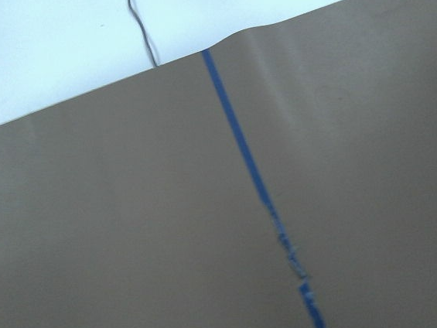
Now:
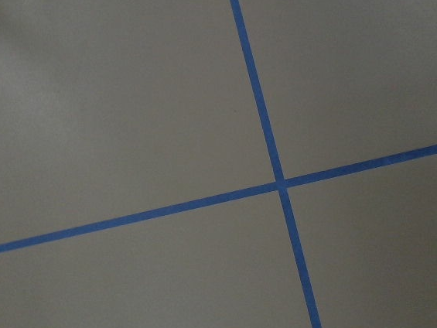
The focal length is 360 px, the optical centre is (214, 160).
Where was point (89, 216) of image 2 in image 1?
out of view
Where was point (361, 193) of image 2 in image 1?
out of view
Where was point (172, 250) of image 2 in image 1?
out of view
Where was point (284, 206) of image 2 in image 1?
out of view
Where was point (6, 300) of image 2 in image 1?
out of view
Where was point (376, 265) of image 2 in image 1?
out of view
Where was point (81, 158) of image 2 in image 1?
out of view
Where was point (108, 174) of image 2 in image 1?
out of view
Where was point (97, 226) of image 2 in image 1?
out of view
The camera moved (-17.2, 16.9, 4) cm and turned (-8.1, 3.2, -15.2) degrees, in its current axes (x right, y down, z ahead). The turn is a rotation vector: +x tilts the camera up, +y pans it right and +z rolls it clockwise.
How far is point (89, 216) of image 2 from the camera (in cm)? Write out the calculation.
In image 1: out of view, so can't triangulate
Estimated depth ~ 43.4 cm
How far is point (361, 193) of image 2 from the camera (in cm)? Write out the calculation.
In image 1: out of view, so can't triangulate
Estimated depth ~ 40.1 cm
